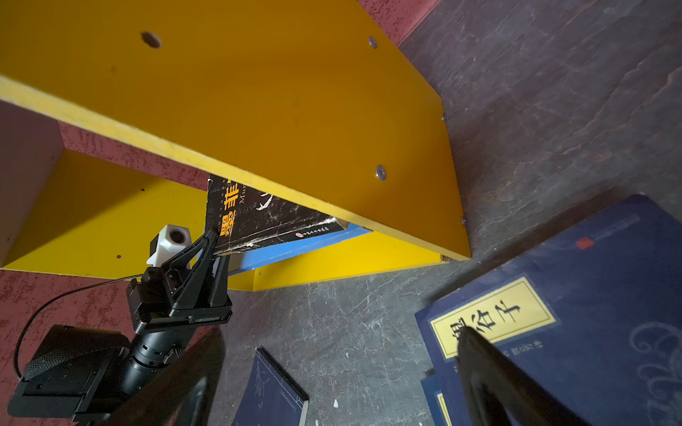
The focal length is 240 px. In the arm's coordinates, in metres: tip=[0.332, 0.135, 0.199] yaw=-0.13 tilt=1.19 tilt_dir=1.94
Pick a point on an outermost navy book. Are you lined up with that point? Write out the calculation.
Outermost navy book: pixel (576, 308)
Going straight down, the gripper lands at: (495, 341)
Offset right in the image ≈ 0.055 m
Offset up in the image ≈ 0.016 m
Image right, in the arm's axes = (cos(yaw), sin(yaw)) = (cos(-0.13), sin(-0.13)) = (0.992, -0.130)
Image up, in the arm's axes = (-sin(yaw), cos(yaw)) = (0.130, 0.992)
Move = offset right · image right + offset up · image up = 0.055 · (0.992, -0.130) + 0.016 · (0.130, 0.992) = (0.057, 0.009) m
New position = tip + move = (0.332, 0.135) + (0.057, 0.009) = (0.389, 0.144) m
Length of the move = √(0.057² + 0.009²) = 0.058 m
Lined up (within 0.02 m)? 0.058 ≥ 0.02, so no
